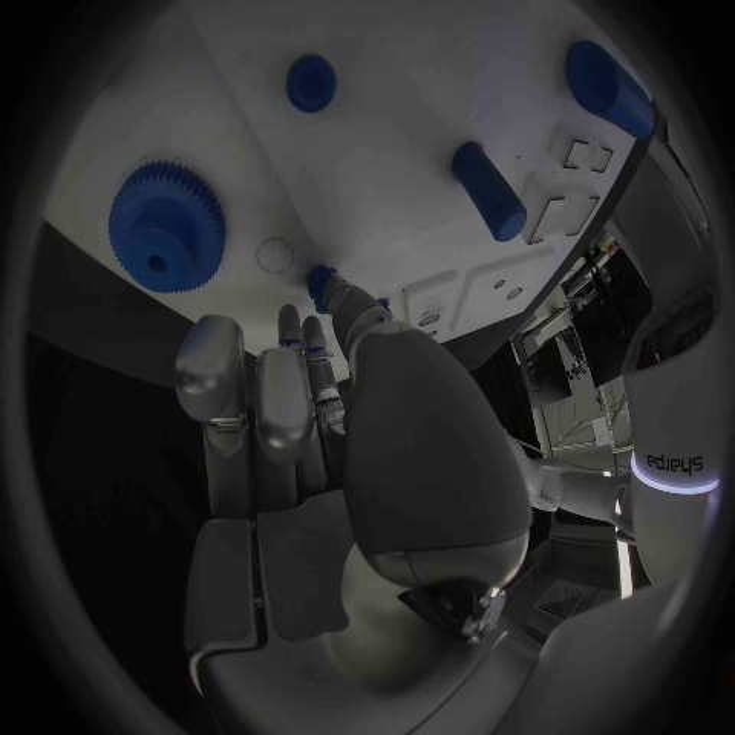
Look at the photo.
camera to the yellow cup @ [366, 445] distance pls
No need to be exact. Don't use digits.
no yellow cup in view
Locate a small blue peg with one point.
[322, 280]
